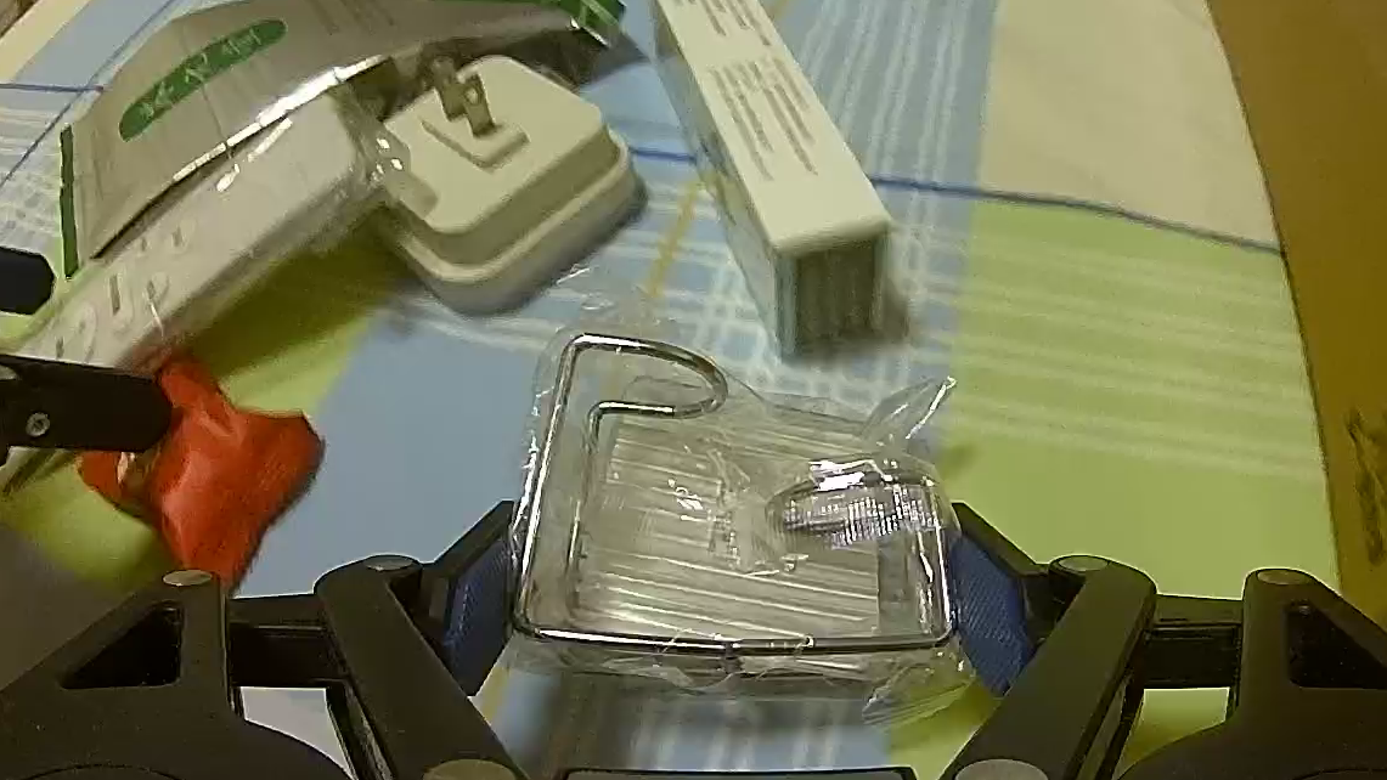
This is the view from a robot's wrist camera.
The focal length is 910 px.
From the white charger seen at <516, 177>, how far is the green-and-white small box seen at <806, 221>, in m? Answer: 0.07 m
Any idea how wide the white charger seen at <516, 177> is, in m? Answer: 0.06 m
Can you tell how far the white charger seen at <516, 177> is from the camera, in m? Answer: 0.21 m
